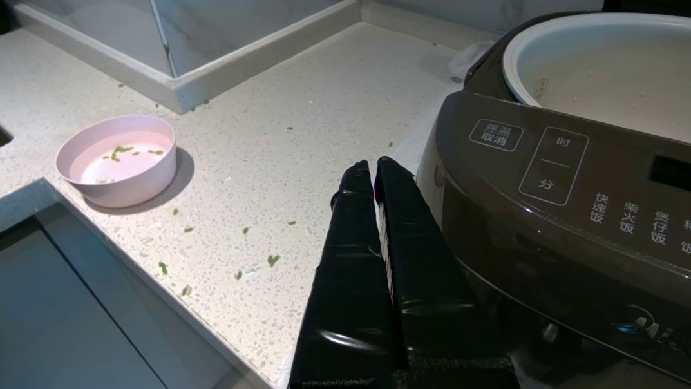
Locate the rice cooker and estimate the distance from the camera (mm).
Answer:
(576, 214), 155 mm

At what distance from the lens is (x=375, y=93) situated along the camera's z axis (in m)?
0.603

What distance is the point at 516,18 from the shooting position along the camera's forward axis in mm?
637

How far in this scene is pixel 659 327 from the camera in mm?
141

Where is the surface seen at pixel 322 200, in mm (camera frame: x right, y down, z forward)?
(-25, 7, 444)

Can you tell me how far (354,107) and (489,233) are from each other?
43.1 cm

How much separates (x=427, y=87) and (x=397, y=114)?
83 mm

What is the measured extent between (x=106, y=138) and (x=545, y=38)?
1.539 ft

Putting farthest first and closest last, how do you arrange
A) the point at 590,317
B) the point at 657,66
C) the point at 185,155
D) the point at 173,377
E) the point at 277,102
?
the point at 173,377
the point at 277,102
the point at 185,155
the point at 657,66
the point at 590,317

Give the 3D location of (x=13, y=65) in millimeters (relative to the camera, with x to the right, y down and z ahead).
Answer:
(-534, -208, 668)

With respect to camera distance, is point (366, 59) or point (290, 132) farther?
point (366, 59)

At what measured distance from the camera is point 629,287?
141 mm

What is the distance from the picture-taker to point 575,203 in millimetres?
158

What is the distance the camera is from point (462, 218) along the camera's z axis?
0.579 feet

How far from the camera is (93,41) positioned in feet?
2.085

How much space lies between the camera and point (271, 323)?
34.5 cm

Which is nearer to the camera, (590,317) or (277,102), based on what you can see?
(590,317)

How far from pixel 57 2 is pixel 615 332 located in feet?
2.691
